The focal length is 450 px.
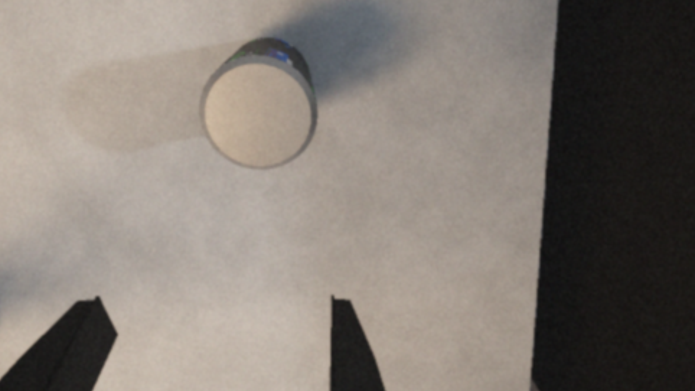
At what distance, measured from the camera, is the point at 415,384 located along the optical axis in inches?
20.17

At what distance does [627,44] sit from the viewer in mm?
657

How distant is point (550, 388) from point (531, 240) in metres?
0.832

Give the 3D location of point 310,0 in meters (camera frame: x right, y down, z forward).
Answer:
(-0.028, -0.149, 0.335)

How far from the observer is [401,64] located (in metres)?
0.363

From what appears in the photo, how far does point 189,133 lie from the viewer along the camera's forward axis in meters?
0.367

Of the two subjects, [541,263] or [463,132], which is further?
[541,263]

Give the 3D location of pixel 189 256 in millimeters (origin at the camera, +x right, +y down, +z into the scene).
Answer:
(-146, 55, 414)

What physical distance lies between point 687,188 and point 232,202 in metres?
0.588

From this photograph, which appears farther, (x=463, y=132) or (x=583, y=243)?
(x=583, y=243)

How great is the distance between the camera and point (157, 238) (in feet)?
1.322

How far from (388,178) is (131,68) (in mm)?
230

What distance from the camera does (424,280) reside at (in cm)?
45.5

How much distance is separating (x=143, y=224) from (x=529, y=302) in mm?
394

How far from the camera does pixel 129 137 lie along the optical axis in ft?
1.190

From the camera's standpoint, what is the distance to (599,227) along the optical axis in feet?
2.631

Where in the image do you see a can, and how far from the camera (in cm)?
(260, 106), 24.3 cm
